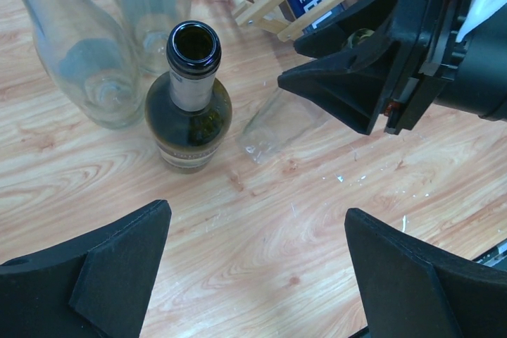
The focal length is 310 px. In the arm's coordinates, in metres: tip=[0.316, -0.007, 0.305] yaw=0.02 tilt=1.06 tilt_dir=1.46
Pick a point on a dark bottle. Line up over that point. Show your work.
Dark bottle: pixel (189, 102)
Going straight down, the gripper lands at: (213, 218)
Error right in the image: about -0.036 m
Error up in the image: about 0.072 m
Image right, in the arm's axes = (cos(yaw), sin(yaw)) = (cos(0.02), sin(0.02)) = (1.000, 0.020)
Image up, in the arm's axes = (-sin(yaw), cos(yaw)) = (-0.020, 1.000)
Move = error right * image right + error up * image up = -0.036 * (1.000, 0.020) + 0.072 * (-0.020, 1.000) = (-0.037, 0.071) m
New position = tip + move = (0.316, -0.007) + (-0.037, 0.071) = (0.279, 0.064) m
Distance to move = sqrt((-0.037)^2 + 0.071^2) = 0.080 m
Lined up already (within 0.02 m)? 0.080 >= 0.02, so no
